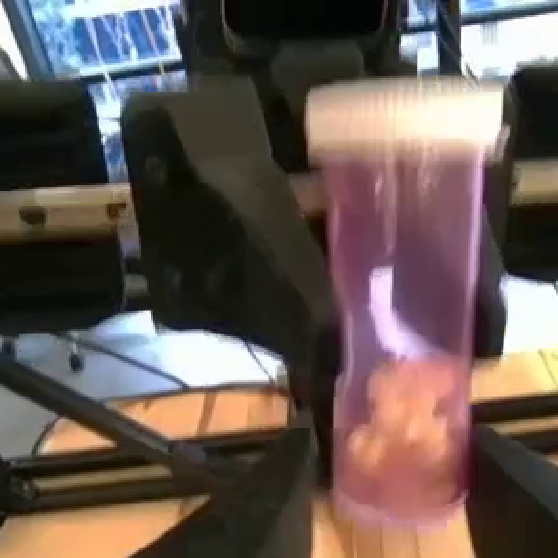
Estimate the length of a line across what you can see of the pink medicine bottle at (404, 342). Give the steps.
Real size ≈ 6.7 cm
Endpoints: (404, 81), (404, 524)
Apparent size = 524 - 81 = 443 px
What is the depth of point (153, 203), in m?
0.140
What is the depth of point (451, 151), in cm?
8.4
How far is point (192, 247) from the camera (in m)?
0.143
